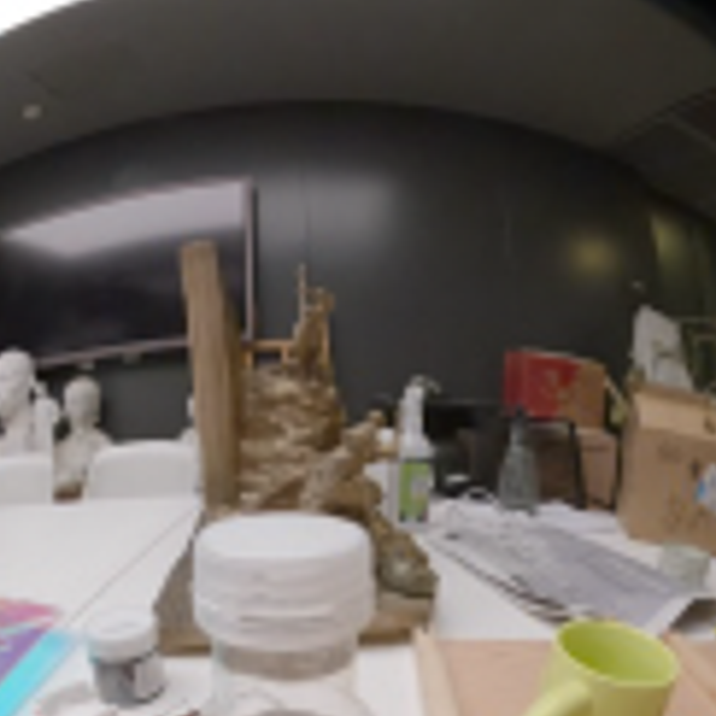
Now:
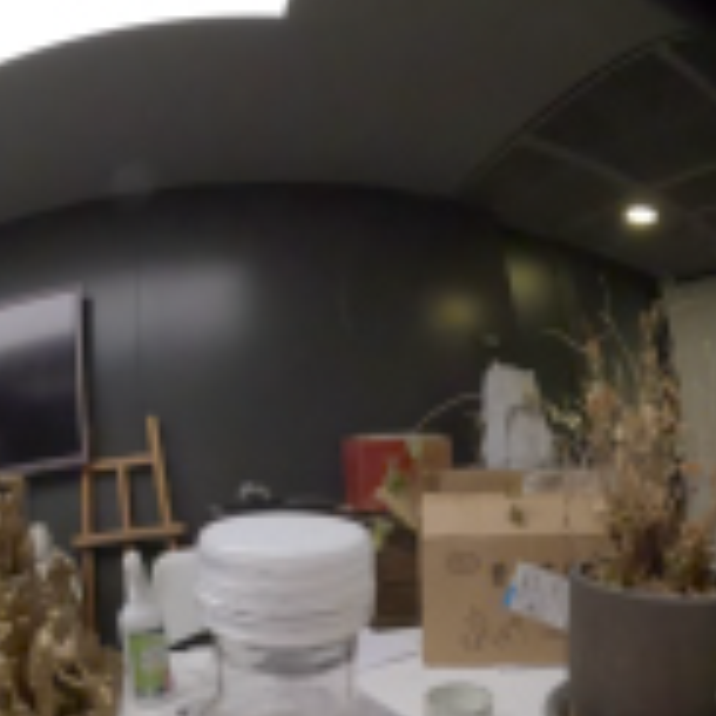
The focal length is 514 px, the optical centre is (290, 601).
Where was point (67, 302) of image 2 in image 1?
[235, 191]
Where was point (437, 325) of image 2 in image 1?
[587, 264]
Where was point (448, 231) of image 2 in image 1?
[598, 181]
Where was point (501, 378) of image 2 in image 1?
[650, 322]
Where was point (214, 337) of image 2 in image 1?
[381, 240]
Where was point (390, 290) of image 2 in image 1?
[547, 223]
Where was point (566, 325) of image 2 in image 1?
[701, 286]
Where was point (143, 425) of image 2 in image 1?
hidden
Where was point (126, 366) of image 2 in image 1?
[293, 257]
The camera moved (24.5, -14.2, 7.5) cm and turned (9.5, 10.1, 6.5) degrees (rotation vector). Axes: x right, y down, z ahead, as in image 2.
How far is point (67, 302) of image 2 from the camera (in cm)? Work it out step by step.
Match in image 1: (235, 191)
Lens distortion: too large to triangulate
Estimated depth ≈ 195.0 cm
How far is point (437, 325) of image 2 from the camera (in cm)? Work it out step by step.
Match in image 1: (587, 264)
Lens distortion: too large to triangulate
Estimated depth ≈ 235.0 cm
